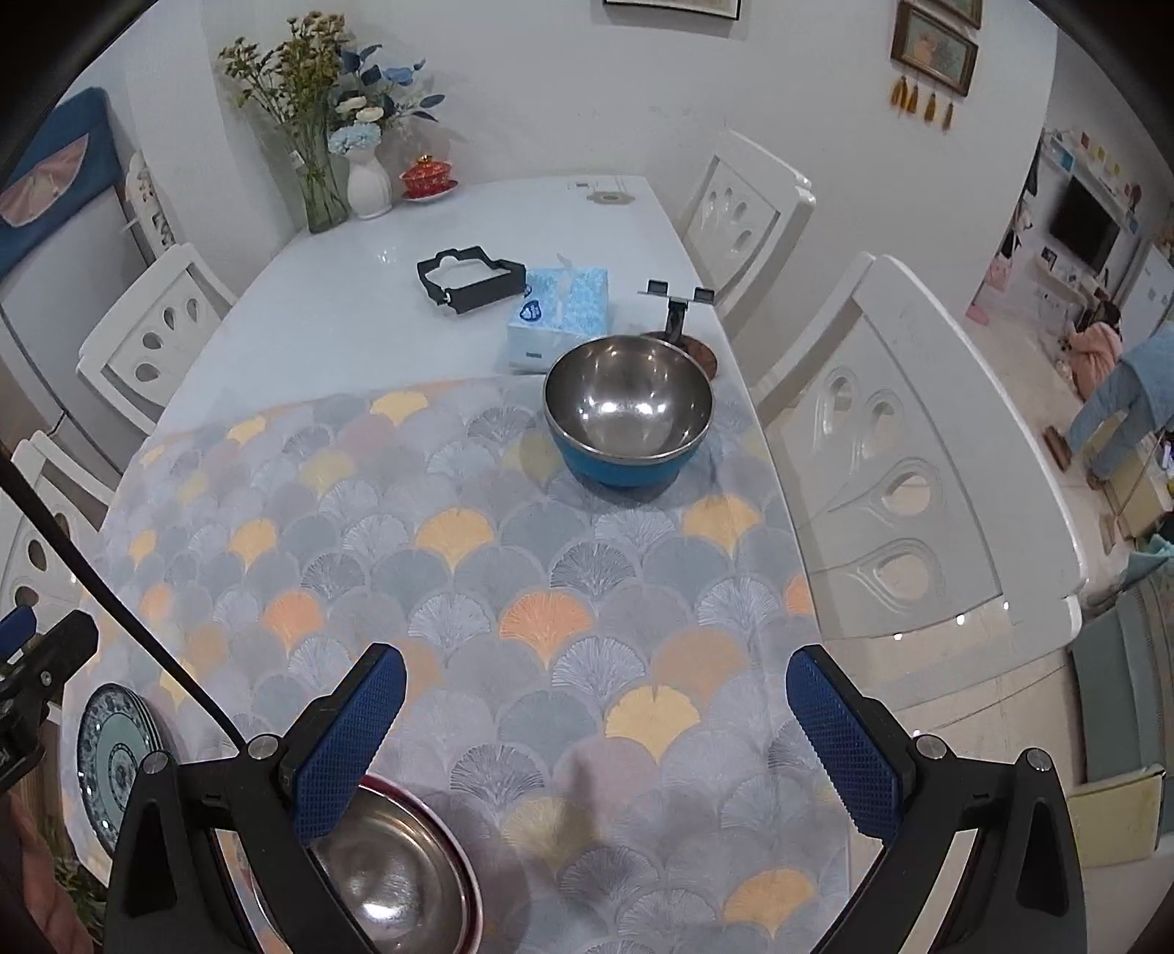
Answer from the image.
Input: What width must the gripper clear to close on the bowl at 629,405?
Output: 11.5 cm
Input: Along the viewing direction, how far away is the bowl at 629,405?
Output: 34.0 cm
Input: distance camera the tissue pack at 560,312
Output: 37.6 cm
